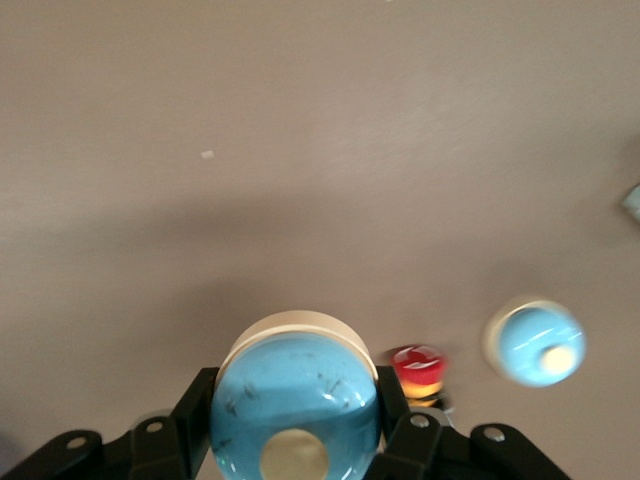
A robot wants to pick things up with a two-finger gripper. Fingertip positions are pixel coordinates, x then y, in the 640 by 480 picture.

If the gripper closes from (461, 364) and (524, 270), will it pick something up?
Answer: No

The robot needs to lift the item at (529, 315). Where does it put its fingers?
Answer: [[495, 379], [563, 296]]

